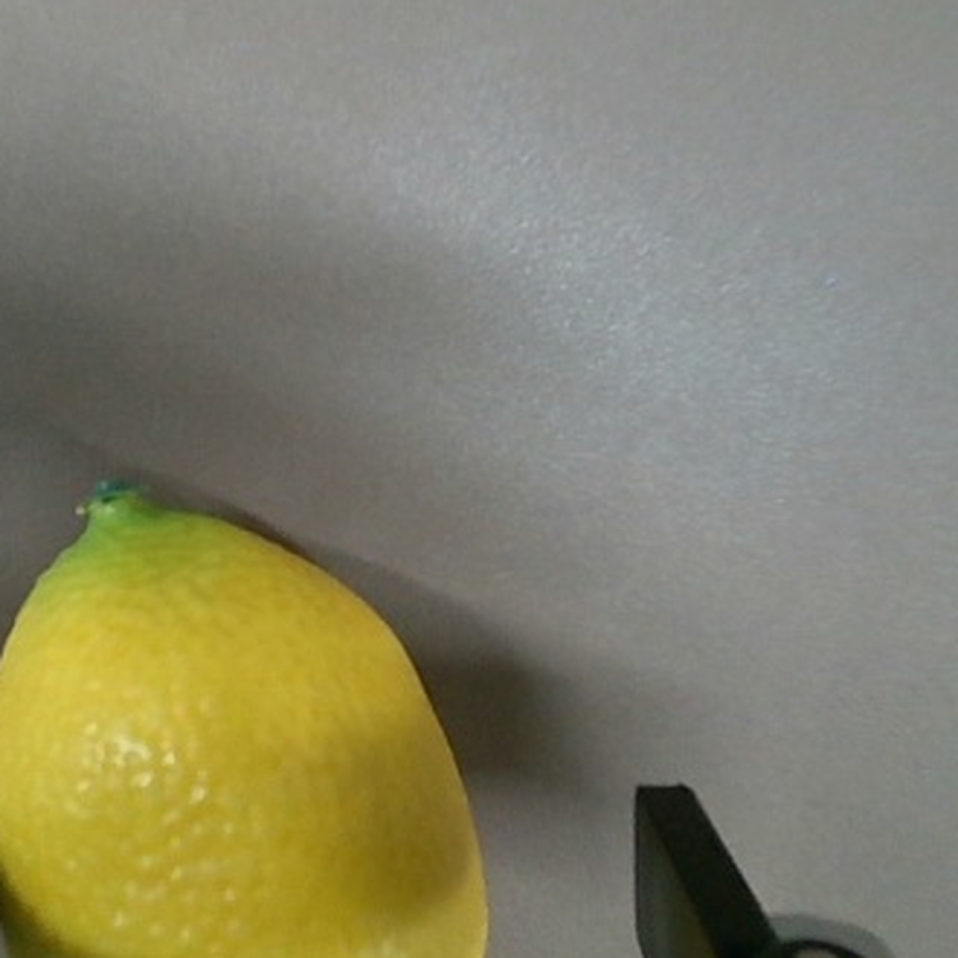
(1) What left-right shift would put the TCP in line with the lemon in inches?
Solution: left by 0.3 in
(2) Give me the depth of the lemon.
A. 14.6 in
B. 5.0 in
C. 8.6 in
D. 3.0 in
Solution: B
